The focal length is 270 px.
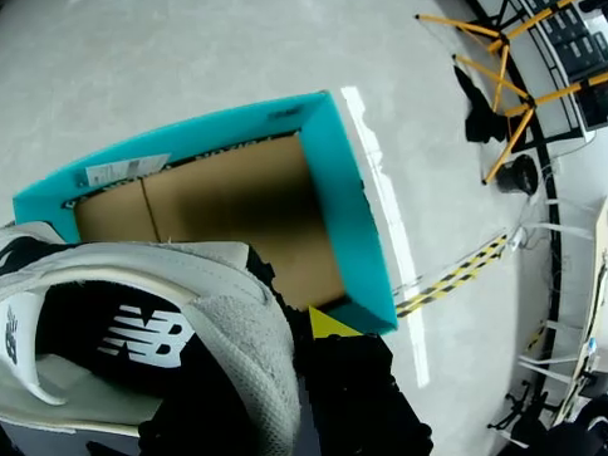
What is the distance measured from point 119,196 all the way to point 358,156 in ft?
3.734

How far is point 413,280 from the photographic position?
1365 mm

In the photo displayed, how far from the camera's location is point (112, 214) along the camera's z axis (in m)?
0.331

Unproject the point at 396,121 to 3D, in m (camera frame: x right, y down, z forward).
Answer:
(0.520, -0.585, 1.331)

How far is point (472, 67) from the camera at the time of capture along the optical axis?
59.39 inches

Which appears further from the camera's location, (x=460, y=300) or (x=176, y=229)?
(x=460, y=300)

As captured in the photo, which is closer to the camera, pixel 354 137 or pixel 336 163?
pixel 336 163

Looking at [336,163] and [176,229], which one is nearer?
[336,163]

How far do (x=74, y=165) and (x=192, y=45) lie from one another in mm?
1277

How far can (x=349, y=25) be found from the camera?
1269mm

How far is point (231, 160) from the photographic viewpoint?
1.232 feet

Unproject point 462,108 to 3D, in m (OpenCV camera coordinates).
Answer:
(1.116, -0.803, 1.468)

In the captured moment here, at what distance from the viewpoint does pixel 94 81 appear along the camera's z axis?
3.023 feet

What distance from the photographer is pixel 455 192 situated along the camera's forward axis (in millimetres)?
1432

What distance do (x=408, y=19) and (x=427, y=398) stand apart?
271.2 centimetres

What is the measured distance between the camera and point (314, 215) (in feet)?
1.343

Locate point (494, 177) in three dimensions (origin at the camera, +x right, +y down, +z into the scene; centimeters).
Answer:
(137.6, -33.8, 153.2)

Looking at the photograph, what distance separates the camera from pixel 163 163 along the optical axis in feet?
1.027

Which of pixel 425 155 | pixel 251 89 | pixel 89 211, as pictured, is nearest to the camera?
pixel 89 211

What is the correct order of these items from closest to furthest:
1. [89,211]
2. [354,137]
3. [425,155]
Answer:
1. [89,211]
2. [354,137]
3. [425,155]

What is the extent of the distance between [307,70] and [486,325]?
2097 millimetres

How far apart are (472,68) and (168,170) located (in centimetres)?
225.9

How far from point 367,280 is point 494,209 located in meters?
1.764
